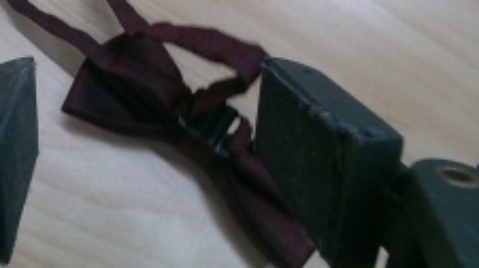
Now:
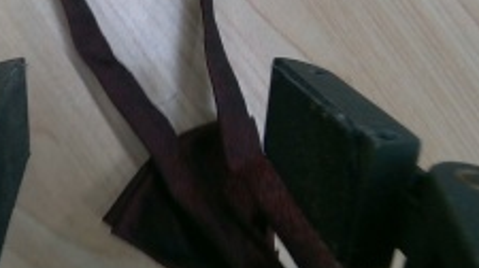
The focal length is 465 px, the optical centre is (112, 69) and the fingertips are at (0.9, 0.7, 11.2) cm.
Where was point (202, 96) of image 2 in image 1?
[110, 24]
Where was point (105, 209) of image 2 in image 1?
[61, 104]
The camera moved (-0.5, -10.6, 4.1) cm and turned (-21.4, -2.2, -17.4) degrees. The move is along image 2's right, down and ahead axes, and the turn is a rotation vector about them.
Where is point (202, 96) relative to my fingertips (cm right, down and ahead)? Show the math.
Same point in image 1: (110, 24)
Lens distortion: small
With the camera's turn undone = (110, 24) rotated by (21.4, 2.2, 17.4) degrees = (172, -160)
Shift in y = -160 − 96 = -256 px
Pixels from centre = -160 − 69 = -229 px
Depth = (focal length × move down − pixels from centre × move ahead) ÷ shift = (465 × (-10.6) − (-229) × 4.1) ÷ (-256) = (-4929 − (-938.9)) ÷ (-256) = -3990.1 ÷ (-256) = 15.6 cm
Right of the camera = (x − centre x) × depth ÷ focal length = (202 − 112) × 15.6 ÷ 465 = 3.0 cm
Down from the camera = (y − centre y) × depth ÷ focal length = (96 − 69) × 15.6 ÷ 465 = 0.9 cm
From the fingertips = (right, down, depth) − fingertips = (3.0, 0.9, 15.6) − (0.9, 0.7, 11.2) = (2.1, 0.2, 4.4) cm
Between the fingers? no
